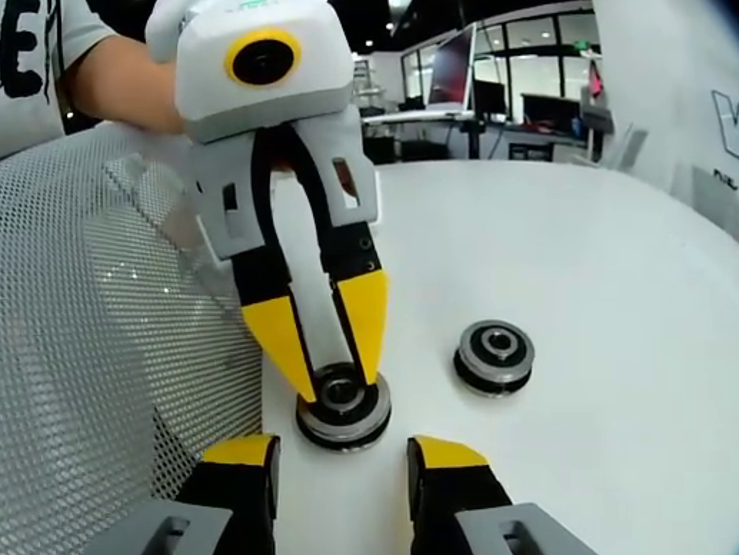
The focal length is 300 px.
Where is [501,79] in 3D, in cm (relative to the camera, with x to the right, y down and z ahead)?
(159.6, -232.6, 273.8)

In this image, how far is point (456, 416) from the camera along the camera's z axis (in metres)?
0.129

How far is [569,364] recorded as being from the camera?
147 millimetres

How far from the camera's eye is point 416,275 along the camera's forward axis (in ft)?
0.766

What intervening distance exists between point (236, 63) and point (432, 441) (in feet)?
0.503

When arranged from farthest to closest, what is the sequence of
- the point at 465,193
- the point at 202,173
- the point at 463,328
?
the point at 465,193 → the point at 463,328 → the point at 202,173

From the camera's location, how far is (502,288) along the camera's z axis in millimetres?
214

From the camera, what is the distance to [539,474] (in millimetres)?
97

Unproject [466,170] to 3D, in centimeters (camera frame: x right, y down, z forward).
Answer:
(18.8, -20.3, 52.9)

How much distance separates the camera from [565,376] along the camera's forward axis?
0.458 ft

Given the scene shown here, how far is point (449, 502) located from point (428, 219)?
0.296 metres

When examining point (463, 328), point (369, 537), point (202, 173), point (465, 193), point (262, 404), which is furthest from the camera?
point (465, 193)

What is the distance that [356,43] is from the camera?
11.215ft

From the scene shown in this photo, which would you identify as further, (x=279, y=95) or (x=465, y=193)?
(x=465, y=193)

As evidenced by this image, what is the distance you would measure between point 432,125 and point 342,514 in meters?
0.715

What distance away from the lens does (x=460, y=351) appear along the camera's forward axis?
145 millimetres

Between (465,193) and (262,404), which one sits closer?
(262,404)

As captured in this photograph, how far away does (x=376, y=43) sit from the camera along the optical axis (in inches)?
136.39

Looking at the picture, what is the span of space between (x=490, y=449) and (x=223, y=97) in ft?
0.599

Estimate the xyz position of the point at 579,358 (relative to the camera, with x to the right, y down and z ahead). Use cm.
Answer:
(13.1, 4.9, 14.9)

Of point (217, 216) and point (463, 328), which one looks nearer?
point (217, 216)

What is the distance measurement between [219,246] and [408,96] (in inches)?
178.10

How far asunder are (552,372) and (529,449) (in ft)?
0.173
